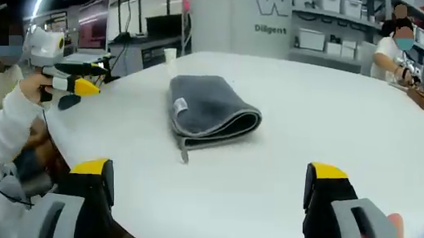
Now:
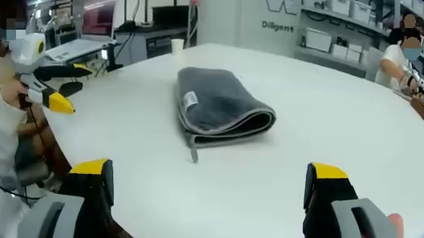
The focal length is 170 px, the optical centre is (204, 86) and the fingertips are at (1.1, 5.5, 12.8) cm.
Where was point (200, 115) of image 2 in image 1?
[189, 119]
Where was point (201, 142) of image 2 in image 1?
[191, 144]
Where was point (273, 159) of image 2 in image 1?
[261, 157]
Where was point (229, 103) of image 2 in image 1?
[217, 107]
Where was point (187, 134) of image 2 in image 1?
[178, 137]
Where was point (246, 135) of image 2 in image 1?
[233, 135]
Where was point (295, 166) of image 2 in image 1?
[283, 162]
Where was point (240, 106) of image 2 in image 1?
[227, 109]
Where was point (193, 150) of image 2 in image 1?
[183, 152]
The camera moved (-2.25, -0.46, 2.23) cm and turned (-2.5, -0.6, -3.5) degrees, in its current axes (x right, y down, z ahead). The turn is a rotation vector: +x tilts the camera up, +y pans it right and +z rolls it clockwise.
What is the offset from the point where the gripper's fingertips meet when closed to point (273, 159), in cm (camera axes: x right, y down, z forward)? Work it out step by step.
Match in image 1: (261, 157)
Lens distortion: too large to triangulate
Estimated depth ~ 26.8 cm
Right of the camera ~ 12.3 cm
Down from the camera ~ 13.1 cm
Offset = (right, down, depth) - fingertips = (12.3, 13.1, 26.8) - (1.1, 5.5, 12.8) = (11.2, 7.6, 14.0) cm
Is that point where the fingertips would close? no
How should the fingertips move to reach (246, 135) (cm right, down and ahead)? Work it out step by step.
Match in image 1: (233, 135)
Lens distortion: too large to triangulate
Estimated depth ~ 31.3 cm
Right of the camera ~ 8.0 cm
Down from the camera ~ 9.3 cm
Offset = (right, down, depth) - fingertips = (8.0, 9.3, 31.3) - (1.1, 5.5, 12.8) = (6.9, 3.8, 18.5) cm
Is that point where the fingertips would close? no
